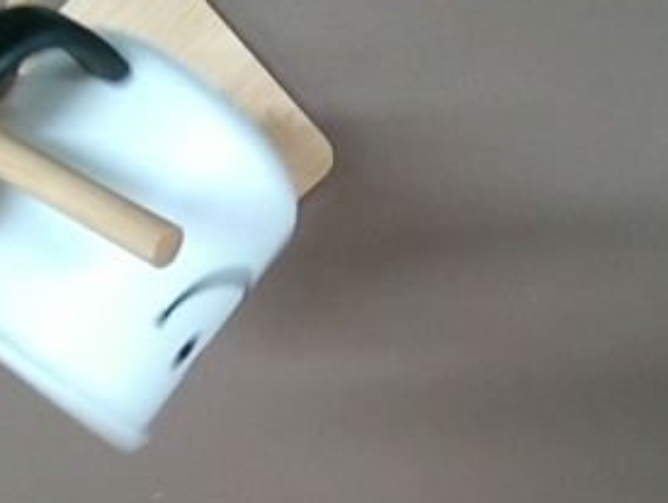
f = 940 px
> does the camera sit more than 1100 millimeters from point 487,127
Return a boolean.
False
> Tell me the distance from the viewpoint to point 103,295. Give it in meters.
Roughly 0.234 meters
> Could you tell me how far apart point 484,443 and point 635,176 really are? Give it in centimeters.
Roughly 16.9 centimeters
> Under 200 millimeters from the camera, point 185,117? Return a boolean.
False
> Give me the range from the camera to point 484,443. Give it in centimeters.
Roughly 52.9 centimeters
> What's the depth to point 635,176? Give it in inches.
Roughly 20.5 inches
